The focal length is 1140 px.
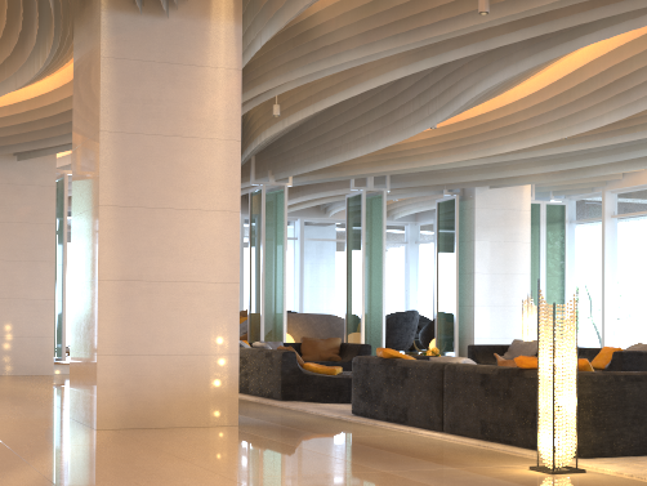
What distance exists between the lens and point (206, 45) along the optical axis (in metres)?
10.0

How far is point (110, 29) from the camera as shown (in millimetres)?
9688

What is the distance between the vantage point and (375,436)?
9132 mm

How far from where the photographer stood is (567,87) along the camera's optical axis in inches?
566

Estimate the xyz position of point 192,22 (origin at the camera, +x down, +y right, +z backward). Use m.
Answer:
(-1.90, -1.13, -9.98)

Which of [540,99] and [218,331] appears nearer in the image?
[218,331]

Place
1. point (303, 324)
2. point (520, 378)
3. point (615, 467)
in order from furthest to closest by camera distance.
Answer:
point (303, 324) → point (520, 378) → point (615, 467)

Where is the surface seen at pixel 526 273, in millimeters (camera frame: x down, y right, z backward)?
(611, 3960, -22378)

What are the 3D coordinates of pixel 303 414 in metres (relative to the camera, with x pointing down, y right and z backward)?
(1.70, -0.20, -11.23)

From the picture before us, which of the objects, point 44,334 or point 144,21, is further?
point 44,334

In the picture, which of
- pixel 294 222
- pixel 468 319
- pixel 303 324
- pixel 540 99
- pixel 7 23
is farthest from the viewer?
pixel 294 222

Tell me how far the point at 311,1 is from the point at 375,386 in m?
3.47

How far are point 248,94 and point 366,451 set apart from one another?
6.37 meters

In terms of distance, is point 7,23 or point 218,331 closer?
point 218,331

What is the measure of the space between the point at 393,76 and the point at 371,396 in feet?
12.0

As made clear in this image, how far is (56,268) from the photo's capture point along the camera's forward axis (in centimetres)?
1971

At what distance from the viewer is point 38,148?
17.3 metres

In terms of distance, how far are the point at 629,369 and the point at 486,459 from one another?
692 centimetres

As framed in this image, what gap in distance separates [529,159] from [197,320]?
36.0 ft

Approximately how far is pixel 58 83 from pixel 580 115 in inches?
269

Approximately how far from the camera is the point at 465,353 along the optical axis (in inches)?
871

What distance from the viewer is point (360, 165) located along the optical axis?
19961 mm

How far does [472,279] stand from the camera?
22007mm
